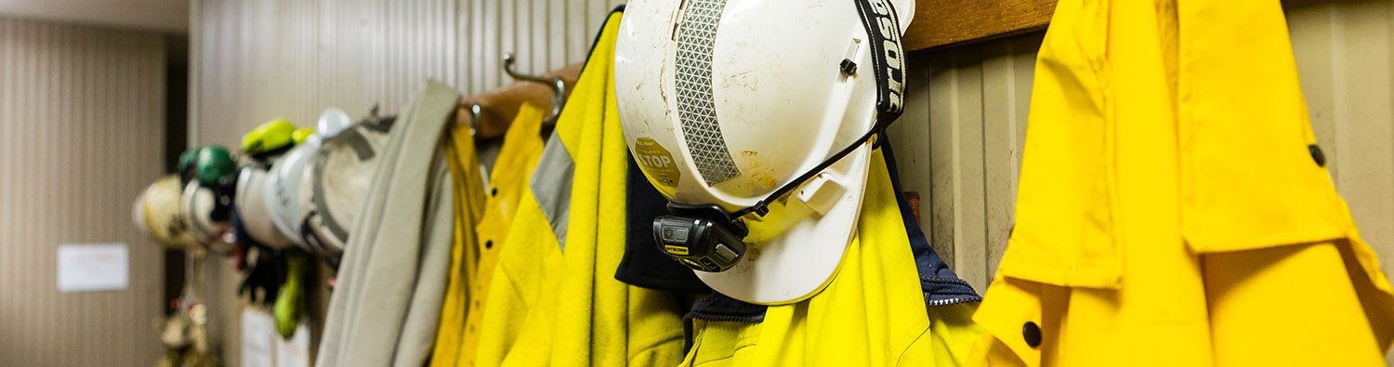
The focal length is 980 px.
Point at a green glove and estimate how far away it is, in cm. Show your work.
Pixel: (290, 296)
Endpoints: (286, 338), (297, 252)
Apparent span = sqrt((297 - 286)**2 + (338 - 252)**2) = 87 px
Actual span ~ 20.2 cm
Distance = focal length * actual span / apparent span = 980 * 20.2 / 87 = 227.5 cm
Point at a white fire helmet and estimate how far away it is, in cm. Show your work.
Pixel: (340, 185)
Endpoints: (314, 250), (374, 111)
Apparent span = sqrt((374 - 314)**2 + (250 - 111)**2) = 151 px
Actual span ~ 26.2 cm
Distance = focal length * actual span / apparent span = 980 * 26.2 / 151 = 170.0 cm
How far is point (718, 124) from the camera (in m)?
0.900
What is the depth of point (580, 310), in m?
1.141
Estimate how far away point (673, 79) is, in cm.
90.3
